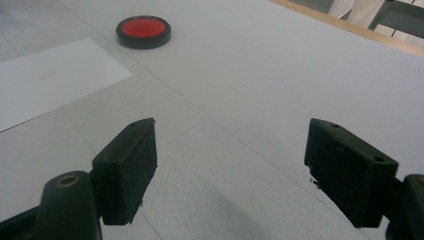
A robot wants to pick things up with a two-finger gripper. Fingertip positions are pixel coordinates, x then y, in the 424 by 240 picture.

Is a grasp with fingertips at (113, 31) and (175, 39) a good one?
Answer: Yes

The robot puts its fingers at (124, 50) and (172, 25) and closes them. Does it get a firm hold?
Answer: Yes

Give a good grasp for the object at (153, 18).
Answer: [[108, 37], [178, 32]]

